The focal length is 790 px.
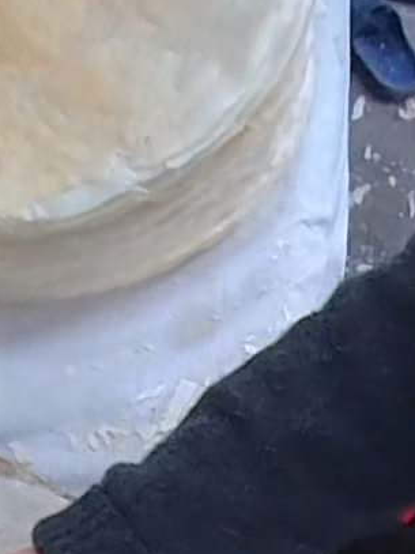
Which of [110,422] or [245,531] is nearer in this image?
[245,531]

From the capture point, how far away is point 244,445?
0.996ft

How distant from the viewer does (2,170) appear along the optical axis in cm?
46.1

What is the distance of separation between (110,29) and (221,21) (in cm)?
7.0

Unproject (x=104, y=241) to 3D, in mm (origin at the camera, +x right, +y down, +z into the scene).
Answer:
(-63, -20, 483)

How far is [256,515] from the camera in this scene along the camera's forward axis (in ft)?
0.972

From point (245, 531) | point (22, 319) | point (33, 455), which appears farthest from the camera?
point (22, 319)

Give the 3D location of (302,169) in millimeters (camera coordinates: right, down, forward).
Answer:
(69, -76, 593)

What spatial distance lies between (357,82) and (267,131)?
1259mm

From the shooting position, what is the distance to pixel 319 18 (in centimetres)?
68.0

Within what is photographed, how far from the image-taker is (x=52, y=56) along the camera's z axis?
0.510 metres

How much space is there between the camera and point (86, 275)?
0.508 m

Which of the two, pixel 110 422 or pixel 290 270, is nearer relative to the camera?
pixel 110 422

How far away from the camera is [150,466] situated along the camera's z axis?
0.309 meters

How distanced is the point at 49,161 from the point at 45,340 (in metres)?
0.125

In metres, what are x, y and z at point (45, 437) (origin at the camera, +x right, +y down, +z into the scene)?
(-0.102, 0.101, 0.482)

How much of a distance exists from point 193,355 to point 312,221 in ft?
0.471

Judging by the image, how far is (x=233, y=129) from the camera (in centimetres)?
47.4

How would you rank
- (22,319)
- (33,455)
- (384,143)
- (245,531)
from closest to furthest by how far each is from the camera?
(245,531), (33,455), (22,319), (384,143)

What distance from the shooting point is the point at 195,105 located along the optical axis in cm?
47.2

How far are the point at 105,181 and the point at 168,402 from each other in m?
0.140

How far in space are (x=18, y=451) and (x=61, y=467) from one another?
1.20 inches

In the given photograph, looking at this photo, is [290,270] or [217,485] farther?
[290,270]
